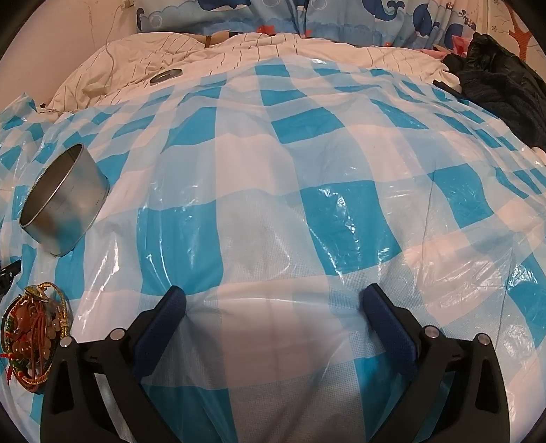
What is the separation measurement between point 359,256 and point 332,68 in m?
0.403

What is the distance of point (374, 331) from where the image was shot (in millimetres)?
81

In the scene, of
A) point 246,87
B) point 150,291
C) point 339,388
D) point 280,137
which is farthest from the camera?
point 246,87

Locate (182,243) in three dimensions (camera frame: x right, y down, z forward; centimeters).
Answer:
(-4.9, 1.2, 10.9)

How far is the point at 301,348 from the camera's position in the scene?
78 millimetres

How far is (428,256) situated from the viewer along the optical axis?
0.326 ft

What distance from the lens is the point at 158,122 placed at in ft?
0.770

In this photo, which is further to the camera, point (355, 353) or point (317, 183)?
point (317, 183)

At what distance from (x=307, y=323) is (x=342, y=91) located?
0.294 metres

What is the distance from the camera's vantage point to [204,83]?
330 millimetres

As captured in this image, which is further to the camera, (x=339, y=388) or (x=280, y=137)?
(x=280, y=137)

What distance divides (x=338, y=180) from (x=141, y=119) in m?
0.302

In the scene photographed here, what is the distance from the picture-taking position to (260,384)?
0.070 metres

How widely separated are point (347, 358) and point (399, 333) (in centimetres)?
2.6

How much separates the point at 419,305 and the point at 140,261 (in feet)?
0.491

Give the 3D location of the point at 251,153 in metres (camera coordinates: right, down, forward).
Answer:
(-0.015, -0.047, 0.142)

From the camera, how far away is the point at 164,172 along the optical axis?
13.8cm

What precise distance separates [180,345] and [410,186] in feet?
0.551

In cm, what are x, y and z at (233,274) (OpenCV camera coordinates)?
(-1.8, 2.4, 9.5)

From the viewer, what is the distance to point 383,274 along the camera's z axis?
99 mm

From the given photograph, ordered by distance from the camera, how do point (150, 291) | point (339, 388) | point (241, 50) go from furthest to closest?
point (241, 50) > point (150, 291) > point (339, 388)

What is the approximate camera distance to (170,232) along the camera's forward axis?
0.371ft

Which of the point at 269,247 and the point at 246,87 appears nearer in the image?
the point at 269,247
